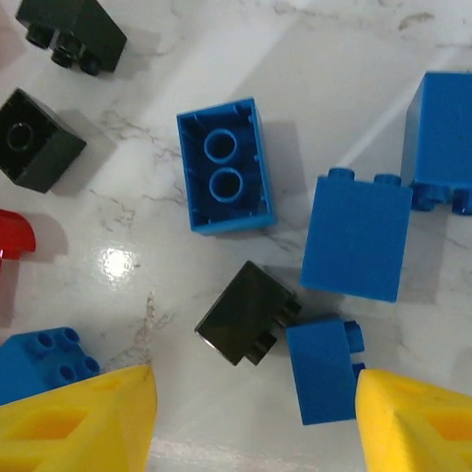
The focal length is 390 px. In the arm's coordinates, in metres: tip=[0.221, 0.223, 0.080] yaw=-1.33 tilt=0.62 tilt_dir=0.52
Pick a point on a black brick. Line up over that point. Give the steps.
Black brick: pixel (248, 324)
Where the gripper would land: (289, 353)
Error right in the image ≈ -0.010 m
Error up in the image ≈ 0.013 m
Image right, in the arm's axes = (cos(yaw), sin(yaw)) = (cos(-1.33), sin(-1.33)) = (0.238, -0.971)
Image up, in the arm's axes = (-sin(yaw), cos(yaw)) = (0.971, 0.238)
Move = error right × image right + error up × image up = -0.010 × (0.238, -0.971) + 0.013 × (0.971, 0.238) = (0.010, 0.013) m
Goal = tip + move = (0.221, 0.223) + (0.010, 0.013) = (0.231, 0.236) m
Length of the move = √(0.010² + 0.013²) = 0.016 m
Lined up already (within 0.02 m)? 0.016 < 0.02, so yes
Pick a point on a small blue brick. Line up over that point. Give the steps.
Small blue brick: pixel (325, 370)
Where the gripper would land: (289, 353)
Error right in the image ≈ 0.015 m
Error up in the image ≈ -0.001 m
Image right, in the arm's axes = (cos(yaw), sin(yaw)) = (cos(-1.33), sin(-1.33)) = (0.238, -0.971)
Image up, in the arm's axes = (-sin(yaw), cos(yaw)) = (0.971, 0.238)
Move = error right × image right + error up × image up = 0.015 × (0.238, -0.971) + (-0.001) × (0.971, 0.238) = (0.003, -0.015) m
Goal = tip + move = (0.221, 0.223) + (0.003, -0.015) = (0.224, 0.208) m
Length of the move = √(0.003² + (-0.015)²) = 0.015 m
Lined up already (within 0.02 m)? 0.015 < 0.02, so yes
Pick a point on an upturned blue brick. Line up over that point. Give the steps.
Upturned blue brick: pixel (225, 165)
Where the gripper would land: (289, 353)
Error right in the image ≈ -0.022 m
Error up in the image ≈ 0.074 m
Image right, in the arm's axes = (cos(yaw), sin(yaw)) = (cos(-1.33), sin(-1.33)) = (0.238, -0.971)
Image up, in the arm's axes = (-sin(yaw), cos(yaw)) = (0.971, 0.238)
Move = error right × image right + error up × image up = -0.022 × (0.238, -0.971) + 0.074 × (0.971, 0.238) = (0.067, 0.039) m
Goal = tip + move = (0.221, 0.223) + (0.067, 0.039) = (0.288, 0.262) m
Length of the move = √(0.067² + 0.039²) = 0.078 m
Lined up already (within 0.02 m)? 0.078 ≥ 0.02, so no
